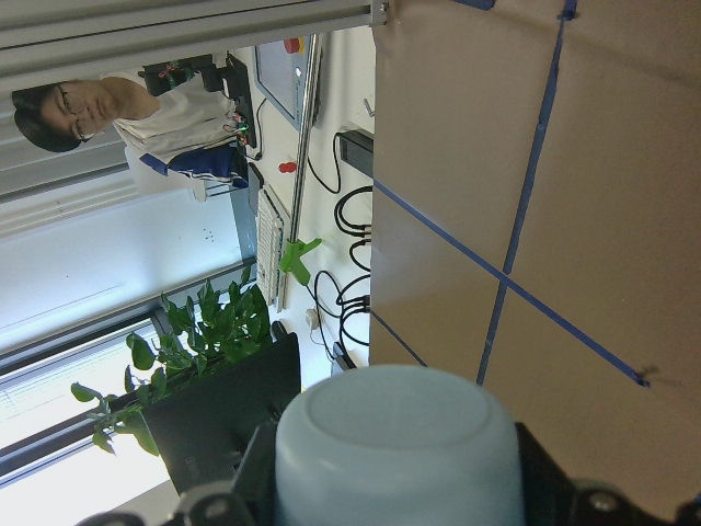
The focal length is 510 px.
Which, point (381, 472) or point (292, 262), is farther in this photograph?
point (292, 262)

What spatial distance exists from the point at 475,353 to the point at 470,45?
1.151 feet

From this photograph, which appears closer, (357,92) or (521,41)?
(521,41)

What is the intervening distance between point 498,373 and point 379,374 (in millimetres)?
499

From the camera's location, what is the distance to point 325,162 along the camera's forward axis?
0.94m

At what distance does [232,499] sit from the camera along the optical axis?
111 millimetres

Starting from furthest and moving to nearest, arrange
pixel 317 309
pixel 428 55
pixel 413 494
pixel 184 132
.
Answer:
pixel 184 132, pixel 317 309, pixel 428 55, pixel 413 494

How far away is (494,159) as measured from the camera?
0.48 metres

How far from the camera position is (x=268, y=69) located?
0.95 meters

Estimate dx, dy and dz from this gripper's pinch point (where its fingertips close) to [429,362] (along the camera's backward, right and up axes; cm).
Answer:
(-56.9, 9.9, -8.4)

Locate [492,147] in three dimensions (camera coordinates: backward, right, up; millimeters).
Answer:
(-480, 131, 109)

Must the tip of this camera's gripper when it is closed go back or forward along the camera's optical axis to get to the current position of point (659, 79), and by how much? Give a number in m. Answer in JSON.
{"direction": "forward", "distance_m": 0.173}

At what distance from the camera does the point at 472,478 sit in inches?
4.08

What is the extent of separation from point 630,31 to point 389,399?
0.33 m

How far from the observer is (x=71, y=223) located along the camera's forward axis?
3.36 meters

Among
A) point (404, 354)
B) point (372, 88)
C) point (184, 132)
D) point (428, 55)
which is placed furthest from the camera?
point (184, 132)

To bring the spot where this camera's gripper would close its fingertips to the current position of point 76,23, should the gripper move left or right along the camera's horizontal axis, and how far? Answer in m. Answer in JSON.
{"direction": "left", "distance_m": 0.220}

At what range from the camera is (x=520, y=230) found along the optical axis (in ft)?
1.60

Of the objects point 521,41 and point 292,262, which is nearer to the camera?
point 521,41

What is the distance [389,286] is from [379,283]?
0.083 feet

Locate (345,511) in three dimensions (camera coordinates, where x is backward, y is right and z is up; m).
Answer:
(-0.102, -0.001, -0.050)

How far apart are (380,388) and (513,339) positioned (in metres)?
0.46

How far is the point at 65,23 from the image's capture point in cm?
37.8

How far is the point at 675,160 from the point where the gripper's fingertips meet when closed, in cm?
30.3

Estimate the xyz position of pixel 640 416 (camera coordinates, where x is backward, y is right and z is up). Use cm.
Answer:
(-44.4, 25.1, -13.5)

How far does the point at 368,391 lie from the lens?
0.13m

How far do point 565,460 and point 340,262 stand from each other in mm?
605
